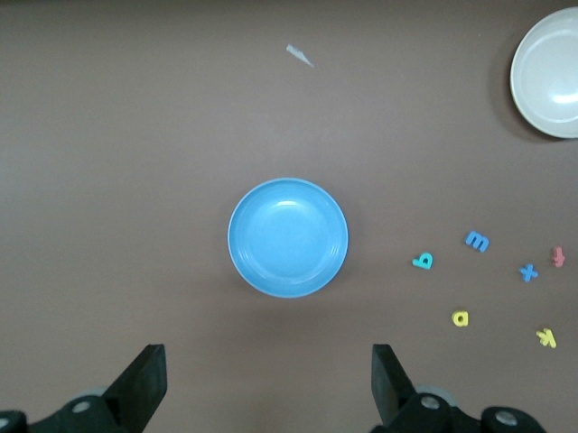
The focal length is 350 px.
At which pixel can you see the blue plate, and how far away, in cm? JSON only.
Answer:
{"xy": [287, 235], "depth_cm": 59.5}

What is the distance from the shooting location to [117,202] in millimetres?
603

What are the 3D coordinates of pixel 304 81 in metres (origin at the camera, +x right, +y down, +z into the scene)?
(0.022, -0.231, 0.580)

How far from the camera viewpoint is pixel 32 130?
0.597 meters

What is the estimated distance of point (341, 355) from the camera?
0.614 m

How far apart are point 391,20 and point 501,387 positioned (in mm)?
658

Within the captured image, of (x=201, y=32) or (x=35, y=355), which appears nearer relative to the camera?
(x=201, y=32)

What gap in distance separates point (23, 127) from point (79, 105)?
0.349 feet

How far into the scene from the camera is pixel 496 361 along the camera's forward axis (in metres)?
0.608

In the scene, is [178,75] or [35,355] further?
[35,355]

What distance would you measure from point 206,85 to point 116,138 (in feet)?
0.585

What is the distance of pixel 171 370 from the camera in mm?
624

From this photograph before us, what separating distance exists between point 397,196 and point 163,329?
470 millimetres

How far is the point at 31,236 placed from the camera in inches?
24.06

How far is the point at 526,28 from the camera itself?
0.565 m

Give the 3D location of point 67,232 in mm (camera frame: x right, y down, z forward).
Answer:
(-394, 21, 609)

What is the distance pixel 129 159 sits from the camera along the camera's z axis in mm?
597
